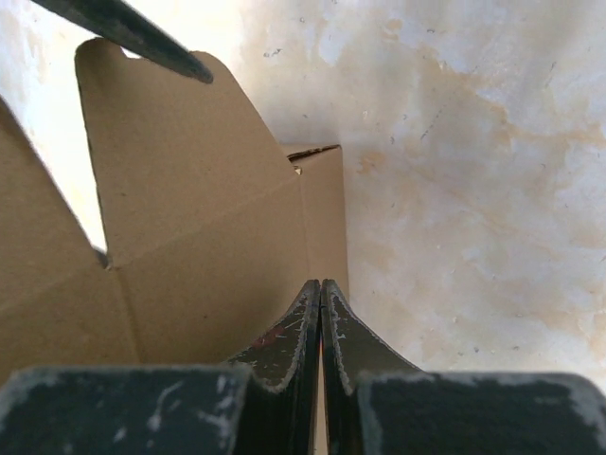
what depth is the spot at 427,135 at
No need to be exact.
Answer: 18 centimeters
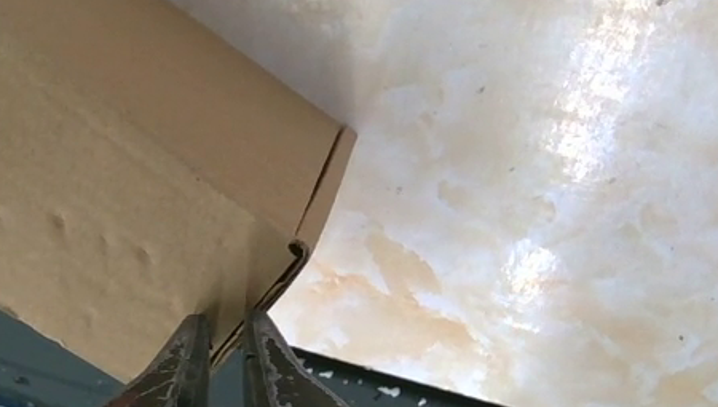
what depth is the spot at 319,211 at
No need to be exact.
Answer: 16 centimeters
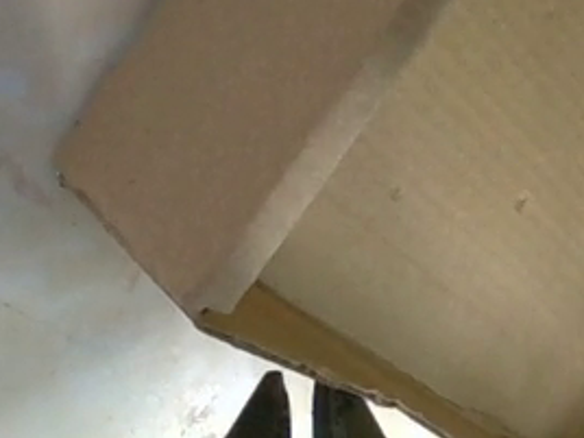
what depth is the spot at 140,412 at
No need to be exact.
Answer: 17 centimeters
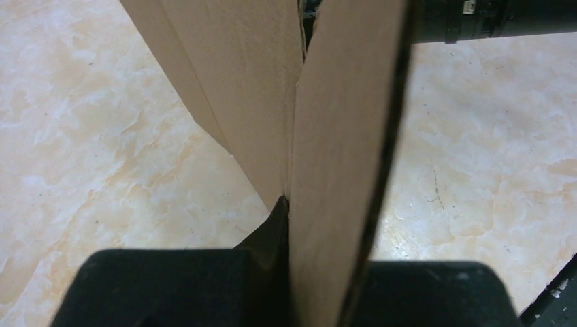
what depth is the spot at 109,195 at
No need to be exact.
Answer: 24 centimeters
